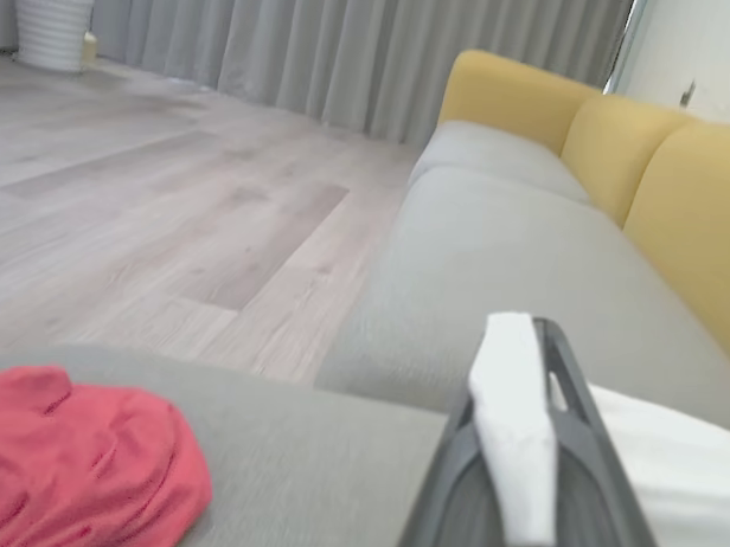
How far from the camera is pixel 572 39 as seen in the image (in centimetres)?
341.0

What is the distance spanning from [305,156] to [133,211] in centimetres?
118.6

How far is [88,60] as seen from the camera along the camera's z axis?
349.9 centimetres

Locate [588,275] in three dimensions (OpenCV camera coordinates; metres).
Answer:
(0.351, 0.002, 0.875)

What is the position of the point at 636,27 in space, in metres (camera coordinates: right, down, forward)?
(1.535, -1.436, 3.087)

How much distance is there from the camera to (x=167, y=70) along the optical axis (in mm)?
3900

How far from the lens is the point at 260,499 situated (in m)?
0.350

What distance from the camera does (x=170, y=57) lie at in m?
3.875

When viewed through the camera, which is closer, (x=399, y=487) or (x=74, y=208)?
(x=399, y=487)

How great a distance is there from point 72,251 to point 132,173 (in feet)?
2.129

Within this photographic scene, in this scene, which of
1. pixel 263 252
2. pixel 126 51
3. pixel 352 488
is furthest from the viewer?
pixel 126 51

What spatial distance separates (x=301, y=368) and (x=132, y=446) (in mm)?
857

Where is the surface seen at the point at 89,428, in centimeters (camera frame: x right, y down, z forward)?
(-13.6, 7.9, 33.3)

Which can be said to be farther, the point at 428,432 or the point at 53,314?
the point at 53,314

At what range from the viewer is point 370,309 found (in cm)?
70.9

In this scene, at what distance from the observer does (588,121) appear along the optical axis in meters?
2.320

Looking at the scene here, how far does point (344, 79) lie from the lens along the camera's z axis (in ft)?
12.202

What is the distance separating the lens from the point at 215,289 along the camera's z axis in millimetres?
1426

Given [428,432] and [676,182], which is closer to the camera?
[428,432]

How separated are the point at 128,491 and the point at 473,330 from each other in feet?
1.377

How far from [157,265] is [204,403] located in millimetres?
1107

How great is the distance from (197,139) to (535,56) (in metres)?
2.058

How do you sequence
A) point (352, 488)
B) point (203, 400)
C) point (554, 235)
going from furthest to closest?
point (554, 235)
point (203, 400)
point (352, 488)
